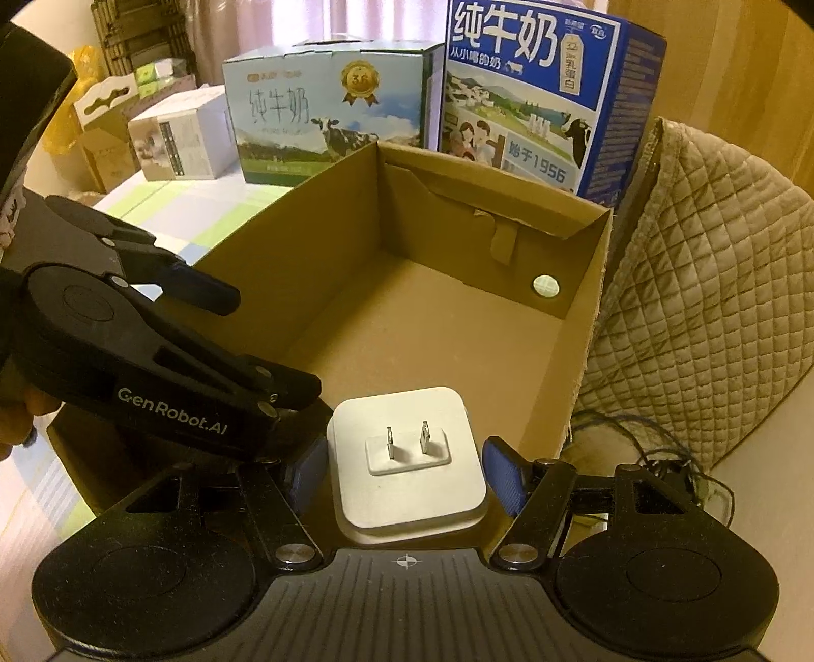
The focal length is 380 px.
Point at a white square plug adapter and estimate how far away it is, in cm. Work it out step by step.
Pixel: (405, 463)
Endpoints: (331, 476), (477, 455)
Apparent size = sqrt((477 - 331)^2 + (476 - 455)^2) = 148 px
Actual size ≈ 5.2 cm
Depth = focal length * actual size / apparent size = 380 * 5.2 / 148 = 13.4 cm
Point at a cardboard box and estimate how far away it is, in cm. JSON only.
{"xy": [549, 95], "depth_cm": 27.5}
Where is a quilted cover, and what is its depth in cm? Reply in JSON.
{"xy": [705, 336], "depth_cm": 42.8}
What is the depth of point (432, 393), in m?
0.15
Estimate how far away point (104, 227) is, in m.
0.13
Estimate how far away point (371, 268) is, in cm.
38.7
